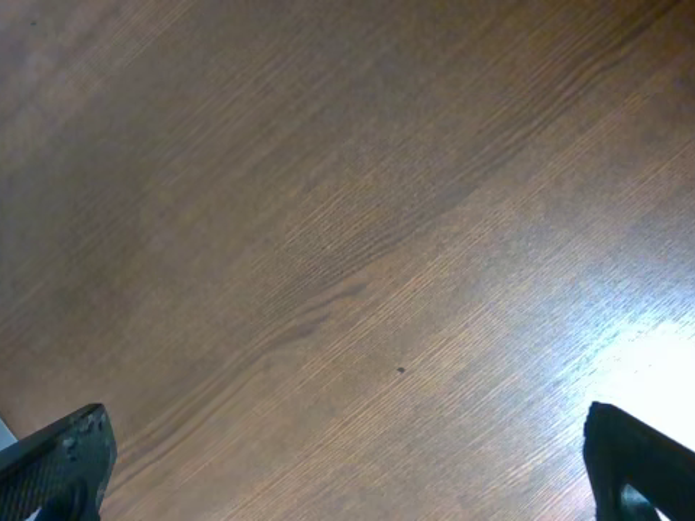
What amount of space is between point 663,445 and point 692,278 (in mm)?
353

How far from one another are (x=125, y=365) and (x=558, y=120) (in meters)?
0.40

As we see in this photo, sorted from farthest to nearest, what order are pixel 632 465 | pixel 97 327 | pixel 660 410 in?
pixel 97 327, pixel 660 410, pixel 632 465

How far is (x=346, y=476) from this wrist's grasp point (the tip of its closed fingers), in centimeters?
30.2

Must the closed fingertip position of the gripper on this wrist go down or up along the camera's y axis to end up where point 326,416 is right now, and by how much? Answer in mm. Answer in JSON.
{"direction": "down", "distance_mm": 88}

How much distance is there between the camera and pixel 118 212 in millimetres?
389

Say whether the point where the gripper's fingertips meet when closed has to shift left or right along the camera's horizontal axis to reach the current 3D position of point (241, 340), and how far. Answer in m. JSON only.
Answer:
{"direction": "left", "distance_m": 0.084}

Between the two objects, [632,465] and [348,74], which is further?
[348,74]

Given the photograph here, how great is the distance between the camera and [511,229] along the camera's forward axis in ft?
1.20

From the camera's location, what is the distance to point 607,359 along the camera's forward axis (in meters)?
0.36

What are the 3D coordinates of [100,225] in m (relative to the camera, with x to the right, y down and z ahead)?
(-0.208, -0.030, 0.390)

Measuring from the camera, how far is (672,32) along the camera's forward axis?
36.4 cm

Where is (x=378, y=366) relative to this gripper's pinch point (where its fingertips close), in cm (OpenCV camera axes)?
(2.6, 4.8, 27.3)

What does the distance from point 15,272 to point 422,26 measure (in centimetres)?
39.8

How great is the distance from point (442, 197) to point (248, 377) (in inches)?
8.26

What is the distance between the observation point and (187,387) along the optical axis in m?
0.38

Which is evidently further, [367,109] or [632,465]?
[367,109]

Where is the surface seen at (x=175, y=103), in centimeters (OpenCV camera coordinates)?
(-14.4, -13.2, 39.0)

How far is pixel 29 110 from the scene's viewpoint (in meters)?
0.40

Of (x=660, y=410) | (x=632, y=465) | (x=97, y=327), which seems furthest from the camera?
(x=97, y=327)

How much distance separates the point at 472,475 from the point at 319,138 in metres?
0.29

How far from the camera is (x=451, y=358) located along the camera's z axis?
1.196ft

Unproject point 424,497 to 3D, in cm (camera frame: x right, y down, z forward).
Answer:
(5.9, 18.2, 36.1)

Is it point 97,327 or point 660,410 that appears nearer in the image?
point 660,410

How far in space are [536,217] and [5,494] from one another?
36.3cm

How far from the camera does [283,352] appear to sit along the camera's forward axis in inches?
14.71

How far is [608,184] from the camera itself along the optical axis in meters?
0.36
